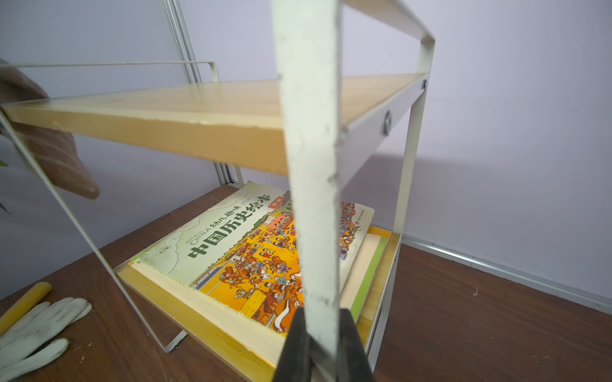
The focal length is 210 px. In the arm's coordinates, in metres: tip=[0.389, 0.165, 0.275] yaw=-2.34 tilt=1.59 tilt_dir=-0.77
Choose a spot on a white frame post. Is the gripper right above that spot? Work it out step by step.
White frame post: at (308, 165)
Going straight down, the gripper lands: below the image
Error right in the image ≈ 0.005 m
Error up in the image ≈ -0.019 m (as if seen from straight overhead; perspective puts the point's pixel above the landing spot)
Image right, in the arm's axes = (cos(yaw), sin(yaw)) = (cos(-2.34), sin(-2.34)) = (-0.696, -0.718)
Image up, in the arm's axes = (-sin(yaw), cos(yaw)) = (0.718, -0.696)
Move = error right · image right + error up · image up = 0.005 · (-0.696, -0.718) + (-0.019) · (0.718, -0.696) = (-0.017, 0.010) m
Target = tip + move = (0.389, 0.165) + (-0.017, 0.010) = (0.372, 0.175) m
Distance to move = √((-0.017)² + 0.010²) = 0.01972 m
Lined up (within 0.02 m)? 0.01972 < 0.02, so yes
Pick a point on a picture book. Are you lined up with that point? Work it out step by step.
Picture book: at (248, 251)
Going straight down, the gripper lands: below the image
Error right in the image ≈ -0.079 m
Error up in the image ≈ 0.138 m
Image right, in the arm's axes = (cos(yaw), sin(yaw)) = (cos(-2.34), sin(-2.34)) = (-0.696, -0.718)
Image up, in the arm's axes = (-sin(yaw), cos(yaw)) = (0.718, -0.696)
Move = error right · image right + error up · image up = -0.079 · (-0.696, -0.718) + 0.138 · (0.718, -0.696) = (0.154, -0.039) m
Target = tip + move = (0.389, 0.165) + (0.154, -0.039) = (0.543, 0.126) m
Distance to move = √(0.154² + (-0.039)²) = 0.159 m
Lined up (within 0.02 m)? 0.159 ≥ 0.02, so no
